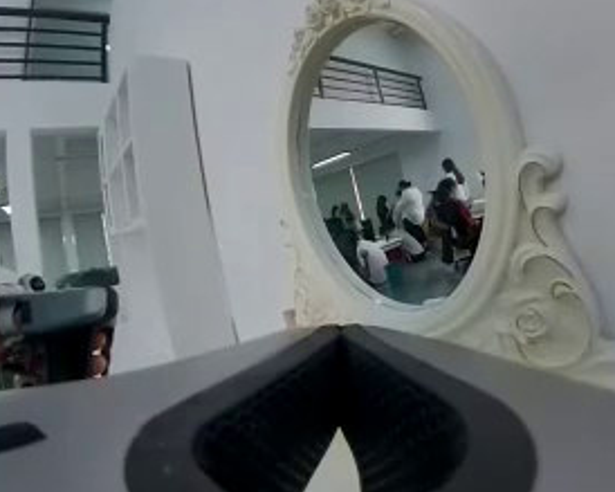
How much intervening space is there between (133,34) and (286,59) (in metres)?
2.016

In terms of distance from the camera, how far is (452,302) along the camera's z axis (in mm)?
552

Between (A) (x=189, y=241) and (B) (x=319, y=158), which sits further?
(A) (x=189, y=241)

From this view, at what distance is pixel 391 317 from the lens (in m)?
0.666

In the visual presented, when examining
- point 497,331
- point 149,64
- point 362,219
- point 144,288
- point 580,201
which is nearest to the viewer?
point 580,201

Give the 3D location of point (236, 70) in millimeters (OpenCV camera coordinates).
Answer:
(-227, -527, 941)

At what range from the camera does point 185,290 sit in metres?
1.242

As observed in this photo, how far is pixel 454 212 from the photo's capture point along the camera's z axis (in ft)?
1.750

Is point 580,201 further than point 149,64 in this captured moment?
No

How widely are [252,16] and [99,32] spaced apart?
336.7 cm

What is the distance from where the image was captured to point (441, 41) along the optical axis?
431 mm

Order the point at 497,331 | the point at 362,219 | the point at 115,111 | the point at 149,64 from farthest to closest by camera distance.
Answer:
the point at 115,111
the point at 149,64
the point at 362,219
the point at 497,331

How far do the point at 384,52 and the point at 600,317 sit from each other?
55.8 cm

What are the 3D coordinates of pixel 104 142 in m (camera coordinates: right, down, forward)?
(-1.156, -0.531, 1.717)

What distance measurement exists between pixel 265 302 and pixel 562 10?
3.334 feet

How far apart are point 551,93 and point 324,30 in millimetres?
454

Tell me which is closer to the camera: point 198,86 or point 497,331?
point 497,331

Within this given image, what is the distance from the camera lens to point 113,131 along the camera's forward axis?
1.546 meters

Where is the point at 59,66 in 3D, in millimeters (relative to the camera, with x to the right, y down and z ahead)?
(-2575, -1664, 2733)

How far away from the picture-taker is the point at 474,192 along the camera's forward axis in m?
0.492

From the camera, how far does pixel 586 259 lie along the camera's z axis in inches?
14.57

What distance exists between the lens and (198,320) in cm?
126.5

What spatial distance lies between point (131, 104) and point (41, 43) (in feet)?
9.530
